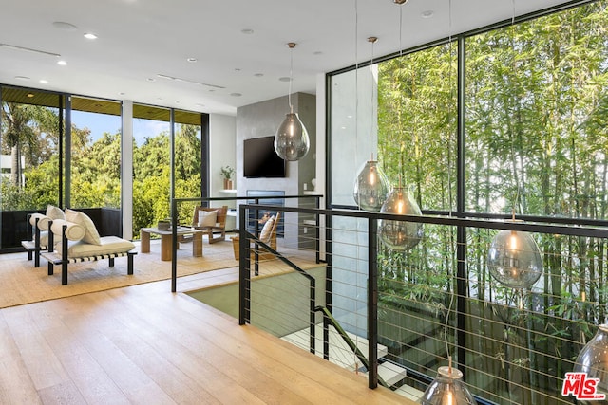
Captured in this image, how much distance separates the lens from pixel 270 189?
25.5 feet

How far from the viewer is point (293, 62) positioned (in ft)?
17.4

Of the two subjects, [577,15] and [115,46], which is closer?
[577,15]

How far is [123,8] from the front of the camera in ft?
12.0

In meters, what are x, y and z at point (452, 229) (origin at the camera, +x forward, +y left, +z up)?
(4.35, -1.63, -0.29)

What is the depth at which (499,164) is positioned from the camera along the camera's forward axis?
13.3 ft

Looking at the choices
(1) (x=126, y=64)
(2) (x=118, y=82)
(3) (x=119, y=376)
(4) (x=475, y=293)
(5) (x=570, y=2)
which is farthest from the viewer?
(2) (x=118, y=82)

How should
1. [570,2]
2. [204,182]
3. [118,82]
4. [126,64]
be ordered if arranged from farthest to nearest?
1. [204,182]
2. [118,82]
3. [126,64]
4. [570,2]

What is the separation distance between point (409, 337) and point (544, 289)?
1.75m

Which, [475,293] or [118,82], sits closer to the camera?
[475,293]

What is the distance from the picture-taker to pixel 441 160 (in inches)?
178

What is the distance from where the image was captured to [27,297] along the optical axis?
4062 millimetres

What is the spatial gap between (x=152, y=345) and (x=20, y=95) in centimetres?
607

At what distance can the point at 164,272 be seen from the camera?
5285mm

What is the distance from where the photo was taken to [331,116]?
19.4 ft

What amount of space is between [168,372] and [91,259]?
2.94 metres

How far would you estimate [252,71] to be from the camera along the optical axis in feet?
18.9

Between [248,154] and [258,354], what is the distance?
5858mm

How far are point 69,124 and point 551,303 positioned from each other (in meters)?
7.93

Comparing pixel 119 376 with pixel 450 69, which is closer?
pixel 119 376

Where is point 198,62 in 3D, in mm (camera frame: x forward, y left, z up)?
(5293, 1413, 1875)

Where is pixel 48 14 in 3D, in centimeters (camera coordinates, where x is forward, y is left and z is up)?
(376, 242, 178)

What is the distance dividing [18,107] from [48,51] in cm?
259
